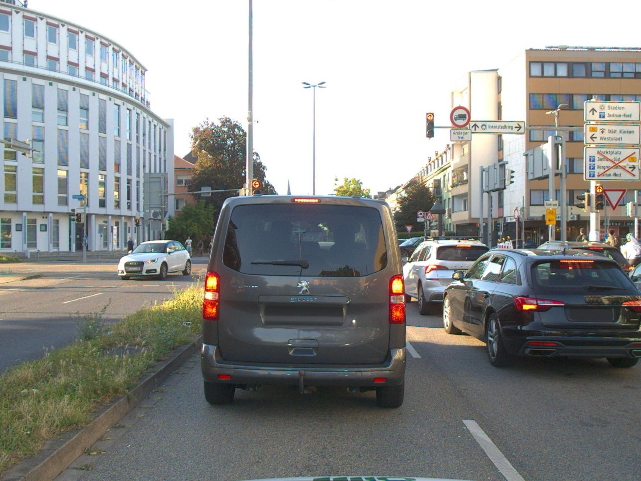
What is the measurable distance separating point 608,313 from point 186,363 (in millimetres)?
5006

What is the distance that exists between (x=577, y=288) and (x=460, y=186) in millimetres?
64051

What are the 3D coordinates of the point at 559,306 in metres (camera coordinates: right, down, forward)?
(2.71, 0.72, 7.30)

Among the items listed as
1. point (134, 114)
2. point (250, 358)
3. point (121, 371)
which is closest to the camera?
point (250, 358)

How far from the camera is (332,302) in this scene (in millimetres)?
5457

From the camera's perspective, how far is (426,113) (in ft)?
72.1

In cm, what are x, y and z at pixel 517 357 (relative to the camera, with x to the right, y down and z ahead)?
(240, 136, 783)

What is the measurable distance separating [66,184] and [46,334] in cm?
5658

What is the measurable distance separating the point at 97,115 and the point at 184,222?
57.1ft

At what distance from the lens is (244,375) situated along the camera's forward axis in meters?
5.36

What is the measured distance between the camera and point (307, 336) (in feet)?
18.0

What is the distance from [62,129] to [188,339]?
58.0 meters

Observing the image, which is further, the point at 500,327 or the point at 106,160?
the point at 106,160

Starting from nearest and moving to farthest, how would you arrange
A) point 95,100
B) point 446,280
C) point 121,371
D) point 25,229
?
point 121,371 → point 446,280 → point 25,229 → point 95,100

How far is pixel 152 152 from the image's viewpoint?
257ft

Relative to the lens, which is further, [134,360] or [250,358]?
[134,360]

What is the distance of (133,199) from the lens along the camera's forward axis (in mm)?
70910

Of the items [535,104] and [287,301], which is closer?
[287,301]

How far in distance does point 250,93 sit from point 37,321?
1114 centimetres

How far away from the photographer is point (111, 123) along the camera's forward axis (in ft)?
219

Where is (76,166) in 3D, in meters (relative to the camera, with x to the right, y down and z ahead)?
(-23.42, -6.73, 62.40)

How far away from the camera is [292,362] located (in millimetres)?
5423

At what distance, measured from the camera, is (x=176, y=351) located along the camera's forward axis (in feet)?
26.4
